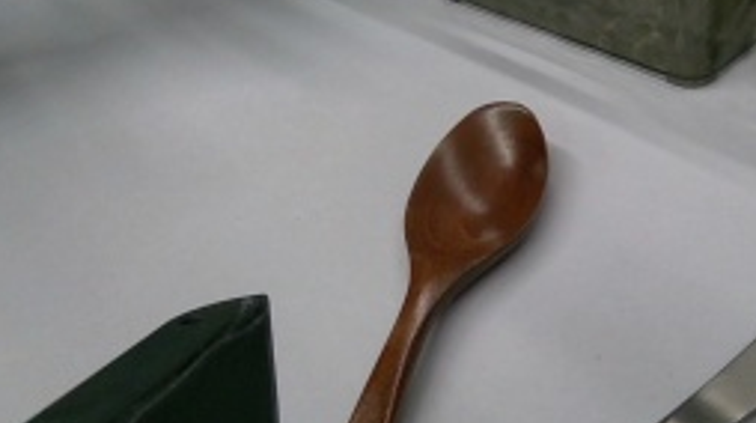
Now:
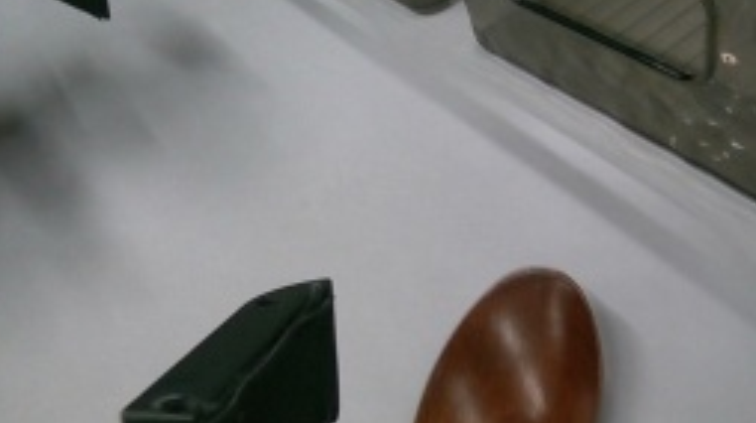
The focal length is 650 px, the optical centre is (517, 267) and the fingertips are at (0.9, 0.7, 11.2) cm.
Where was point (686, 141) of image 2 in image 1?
[609, 38]
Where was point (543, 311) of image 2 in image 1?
[507, 117]
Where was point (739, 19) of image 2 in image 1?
out of view
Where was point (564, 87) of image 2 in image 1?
[514, 16]
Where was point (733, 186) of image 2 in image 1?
[644, 67]
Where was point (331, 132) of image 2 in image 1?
[325, 56]
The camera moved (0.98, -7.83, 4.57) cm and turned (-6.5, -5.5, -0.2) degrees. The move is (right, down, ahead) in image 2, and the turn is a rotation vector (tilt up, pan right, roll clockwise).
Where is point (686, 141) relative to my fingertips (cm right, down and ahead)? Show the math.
In image 1: (609, 38)
Lens distortion: small
Without the rotation = (609, 38) rotated by (6.5, 5.5, 0.2) degrees = (681, -54)
Disparity in y = -54 − 141 = -195 px
Pixels from centre = -54 − 267 = -321 px
Depth = (focal length × move down − pixels from centre × move ahead) ÷ disparity = (650 × (-7.83) − (-321) × 4.57) ÷ (-195) = (-5089.5 − (-1466.97)) ÷ (-195) = -3622.53 ÷ (-195) = 18.6 cm
Right of the camera = (x − centre x) × depth ÷ focal length = (686 − 517) × 18.6 ÷ 650 = 4.8 cm
Down from the camera = (y − centre y) × depth ÷ focal length = (141 − 267) × 18.6 ÷ 650 = -3.6 cm
Offset = (right, down, depth) − fingertips = (4.8, -3.6, 18.6) − (0.9, 0.7, 11.2) = (3.9, -4.3, 7.4) cm
Between the fingers? no
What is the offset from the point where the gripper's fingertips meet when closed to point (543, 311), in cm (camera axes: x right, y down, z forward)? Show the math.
In image 1: (507, 117)
Lens distortion: small
Without the rotation = (507, 117) rotated by (6.5, 5.5, 0.2) degrees = (571, 36)
Disparity in y = 36 − 311 = -275 px
Pixels from centre = 36 − 267 = -231 px
Depth = (focal length × move down − pixels from centre × move ahead) ÷ disparity = (650 × (-7.83) − (-231) × 4.57) ÷ (-275) = (-5089.5 − (-1055.67)) ÷ (-275) = -4033.83 ÷ (-275) = 14.7 cm
Right of the camera = (x − centre x) × depth ÷ focal length = (543 − 517) × 14.7 ÷ 650 = 0.6 cm
Down from the camera = (y − centre y) × depth ÷ focal length = (311 − 267) × 14.7 ÷ 650 = 1.0 cm
Offset = (right, down, depth) − fingertips = (0.6, 1.0, 14.7) − (0.9, 0.7, 11.2) = (-0.3, 0.3, 3.5) cm
Between the fingers? no
